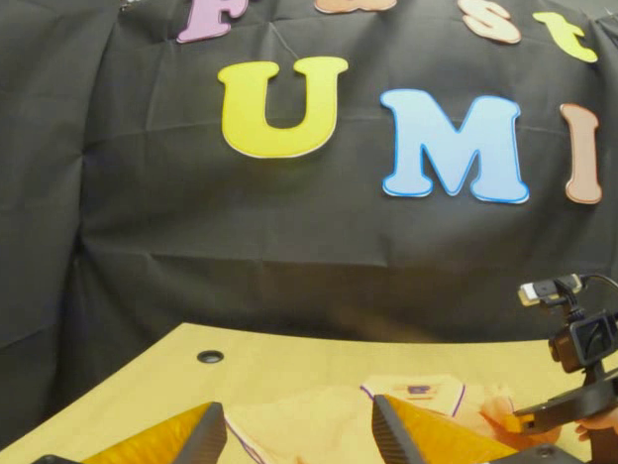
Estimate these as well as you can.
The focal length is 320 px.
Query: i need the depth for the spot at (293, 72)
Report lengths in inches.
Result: Around 28.7 inches.
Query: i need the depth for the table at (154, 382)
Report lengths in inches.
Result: Around 18.1 inches.
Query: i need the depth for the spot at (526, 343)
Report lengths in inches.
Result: Around 25.5 inches.
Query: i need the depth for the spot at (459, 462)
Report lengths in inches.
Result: Around 2.7 inches.
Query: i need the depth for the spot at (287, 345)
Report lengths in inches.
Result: Around 26.5 inches.
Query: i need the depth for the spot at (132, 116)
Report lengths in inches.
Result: Around 31.8 inches.
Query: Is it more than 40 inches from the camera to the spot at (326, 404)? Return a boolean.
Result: False
